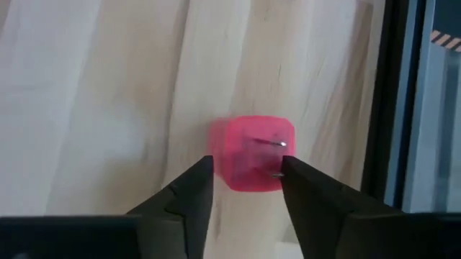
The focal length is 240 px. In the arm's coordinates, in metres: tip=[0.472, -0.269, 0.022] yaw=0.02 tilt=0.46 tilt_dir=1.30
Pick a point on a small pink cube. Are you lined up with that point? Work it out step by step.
Small pink cube: at (252, 152)
Where the gripper would land: (252, 167)
Offset right in the image ≈ -0.001 m
Offset up in the image ≈ 0.007 m
Image right, in the arm's axes = (cos(yaw), sin(yaw)) = (cos(0.02), sin(0.02)) = (1.000, 0.020)
Image up, in the arm's axes = (-sin(yaw), cos(yaw)) = (-0.020, 1.000)
Move = offset right * image right + offset up * image up = -0.001 * (1.000, 0.020) + 0.007 * (-0.020, 1.000) = (-0.001, 0.007) m
Target = tip + move = (0.472, -0.269) + (-0.001, 0.007) = (0.471, -0.262) m
Length of the move = sqrt((-0.001)^2 + 0.007^2) = 0.007 m
Lined up (within 0.02 m)? 0.007 < 0.02, so yes
